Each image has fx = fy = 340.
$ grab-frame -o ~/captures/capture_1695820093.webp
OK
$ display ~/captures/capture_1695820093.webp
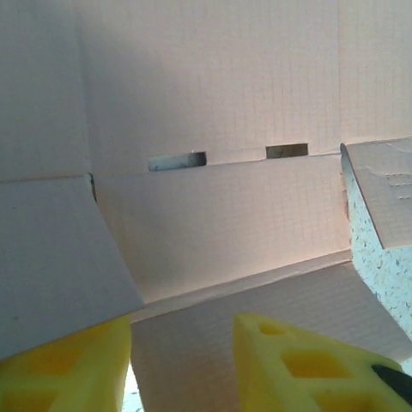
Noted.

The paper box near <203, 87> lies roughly 0.08 m from the fingertips.
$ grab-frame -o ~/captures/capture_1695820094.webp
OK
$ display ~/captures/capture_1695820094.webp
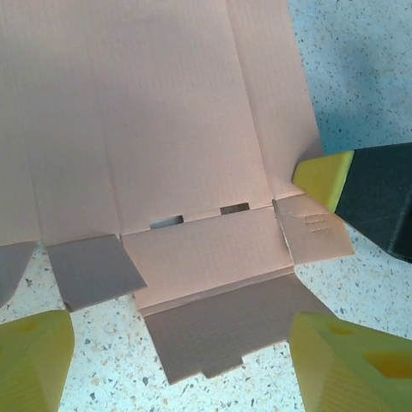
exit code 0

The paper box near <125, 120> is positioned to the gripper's left.
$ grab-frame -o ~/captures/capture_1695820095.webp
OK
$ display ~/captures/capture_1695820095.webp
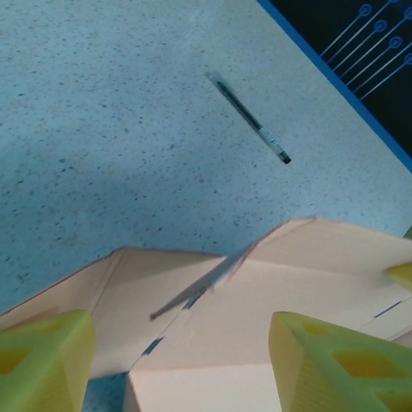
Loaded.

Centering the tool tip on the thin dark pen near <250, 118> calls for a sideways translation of 0.08 m right.
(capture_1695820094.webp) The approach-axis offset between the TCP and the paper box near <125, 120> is 0.13 m.
